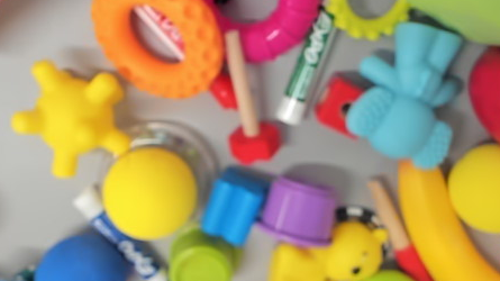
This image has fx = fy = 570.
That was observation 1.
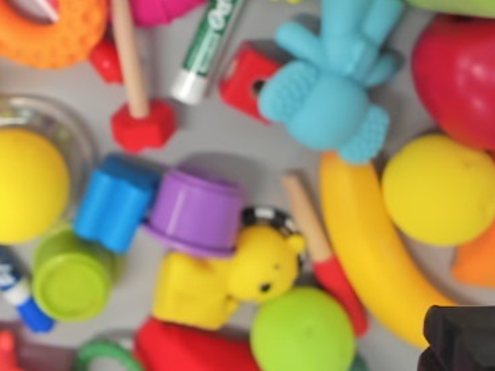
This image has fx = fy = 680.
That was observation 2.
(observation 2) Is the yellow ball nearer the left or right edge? Right.
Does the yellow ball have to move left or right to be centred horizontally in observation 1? Right.
